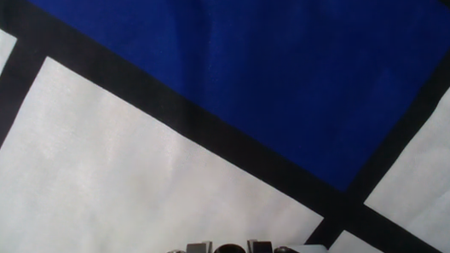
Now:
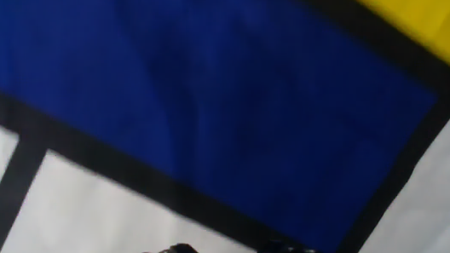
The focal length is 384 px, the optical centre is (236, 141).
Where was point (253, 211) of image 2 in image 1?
[263, 139]
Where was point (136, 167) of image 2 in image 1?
[141, 81]
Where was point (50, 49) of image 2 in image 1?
out of view
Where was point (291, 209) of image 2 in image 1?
[304, 140]
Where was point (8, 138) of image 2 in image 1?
[5, 39]
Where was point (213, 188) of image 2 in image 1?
[222, 111]
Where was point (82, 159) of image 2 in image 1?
[83, 68]
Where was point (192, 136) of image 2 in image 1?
[202, 51]
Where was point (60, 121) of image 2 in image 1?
[62, 23]
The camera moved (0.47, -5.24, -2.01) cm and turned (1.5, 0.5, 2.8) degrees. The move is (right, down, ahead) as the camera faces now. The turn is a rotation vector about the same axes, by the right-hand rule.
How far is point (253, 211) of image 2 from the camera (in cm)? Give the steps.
Match in image 1: (263, 139)
Lens distortion: small
With the camera's turn undone = (263, 139) rotated by (-1.5, -0.5, -2.8) degrees = (260, 148)
Parallax in y = 148 − 211 = -63 px
Pixels from centre = 148 − 141 = 7 px
Depth = (focal length × move down − pixels from centre × move ahead) ÷ parallax = (384 × (-5.24) − 7 × (-2.01)) ÷ (-63) = (-2012.16 − (-14.07)) ÷ (-63) = -1998.09 ÷ (-63) = 31.7 cm
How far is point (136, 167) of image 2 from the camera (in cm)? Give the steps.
Match in image 1: (141, 81)
Lens distortion: small
With the camera's turn undone = (141, 81) rotated by (-1.5, -0.5, -2.8) degrees = (135, 96)
Parallax in y = 96 − 167 = -71 px
Pixels from centre = 96 − 141 = -45 px
Depth = (focal length × move down − pixels from centre × move ahead) ÷ parallax = (384 × (-5.24) − (-45) × (-2.01)) ÷ (-71) = (-2012.16 − 90.45) ÷ (-71) = -2102.61 ÷ (-71) = 29.6 cm
